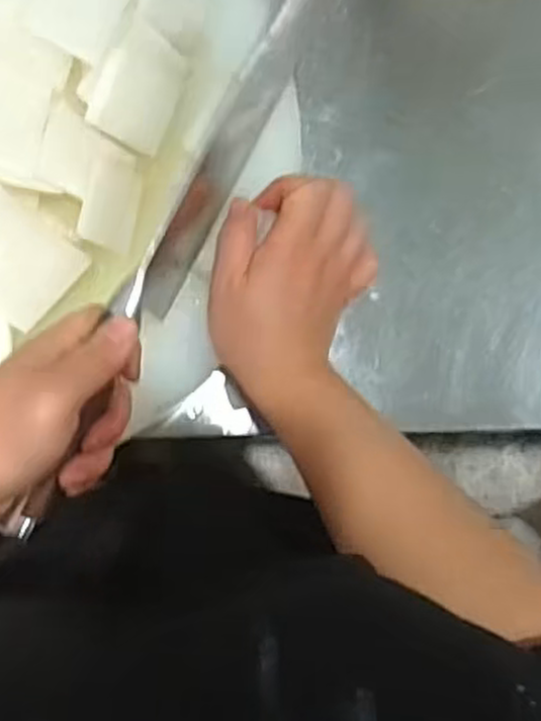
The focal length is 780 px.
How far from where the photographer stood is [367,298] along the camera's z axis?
48.8 centimetres

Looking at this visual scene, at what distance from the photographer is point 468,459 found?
4.299 feet

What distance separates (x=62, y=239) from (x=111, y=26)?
0.381 feet

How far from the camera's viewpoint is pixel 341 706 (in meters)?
0.36

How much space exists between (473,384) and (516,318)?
0.162 ft

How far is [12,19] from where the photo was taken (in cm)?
40.4

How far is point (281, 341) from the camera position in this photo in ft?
1.33

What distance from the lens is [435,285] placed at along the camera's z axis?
0.50 meters

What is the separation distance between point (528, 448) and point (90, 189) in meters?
1.08

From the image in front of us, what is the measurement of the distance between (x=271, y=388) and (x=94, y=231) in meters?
0.13

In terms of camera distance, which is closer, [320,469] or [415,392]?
[320,469]

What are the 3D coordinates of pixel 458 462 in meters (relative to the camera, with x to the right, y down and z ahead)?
(0.302, 0.168, 1.305)

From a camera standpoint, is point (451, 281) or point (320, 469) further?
point (451, 281)

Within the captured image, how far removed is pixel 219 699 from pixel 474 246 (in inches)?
12.22

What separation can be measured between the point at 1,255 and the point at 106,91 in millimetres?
106

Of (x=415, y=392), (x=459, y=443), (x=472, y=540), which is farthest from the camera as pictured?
(x=459, y=443)

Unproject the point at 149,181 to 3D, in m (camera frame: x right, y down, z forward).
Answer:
(-0.070, -0.102, 0.446)

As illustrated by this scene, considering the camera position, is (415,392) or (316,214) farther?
(415,392)

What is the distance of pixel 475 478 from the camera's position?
129.4cm

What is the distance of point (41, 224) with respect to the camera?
42.2 cm

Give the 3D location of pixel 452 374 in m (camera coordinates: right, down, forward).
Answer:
(0.108, 0.009, 0.486)

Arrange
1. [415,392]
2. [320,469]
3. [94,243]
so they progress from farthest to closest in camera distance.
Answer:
[415,392] → [94,243] → [320,469]

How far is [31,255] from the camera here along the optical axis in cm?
42.3
